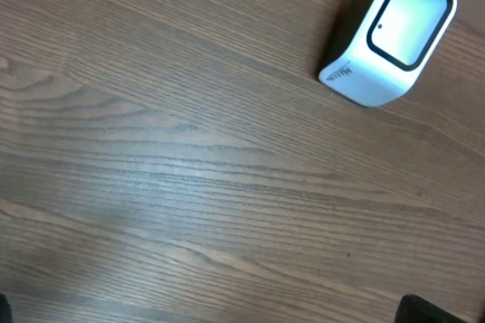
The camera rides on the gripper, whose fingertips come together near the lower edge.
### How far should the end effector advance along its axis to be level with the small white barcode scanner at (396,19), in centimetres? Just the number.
33.1

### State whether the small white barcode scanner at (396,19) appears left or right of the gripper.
right

